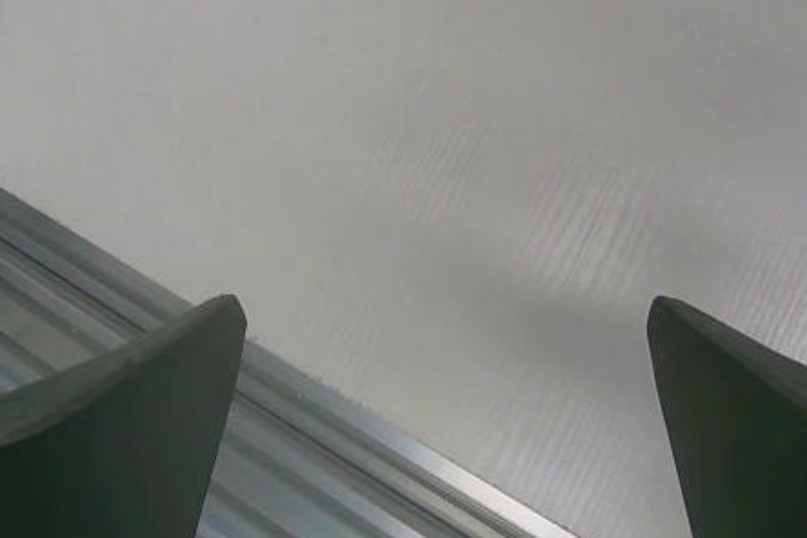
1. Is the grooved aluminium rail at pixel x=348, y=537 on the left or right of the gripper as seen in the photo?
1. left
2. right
1. left
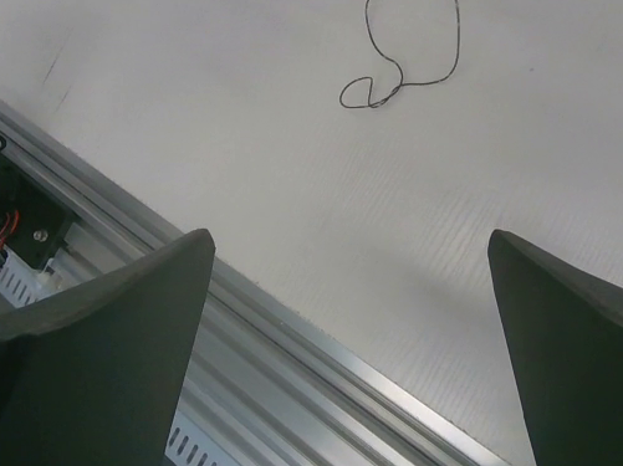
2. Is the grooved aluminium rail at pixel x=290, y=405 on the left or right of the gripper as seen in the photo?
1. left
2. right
1. left
